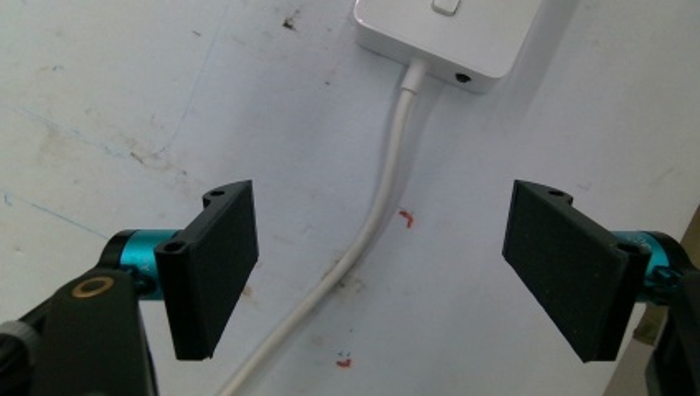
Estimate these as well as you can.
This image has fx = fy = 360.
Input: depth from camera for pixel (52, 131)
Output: I'd estimate 9.1 in.
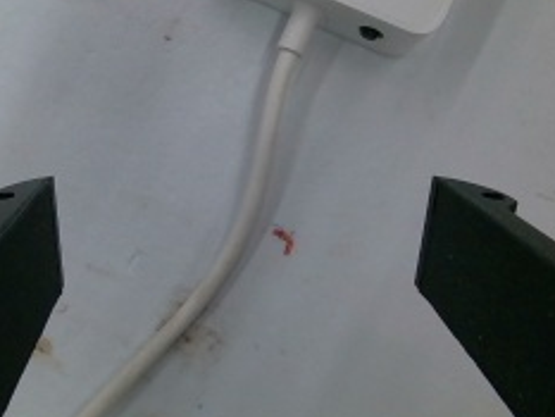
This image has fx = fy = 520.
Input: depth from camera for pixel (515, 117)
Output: I'd estimate 8.6 in.
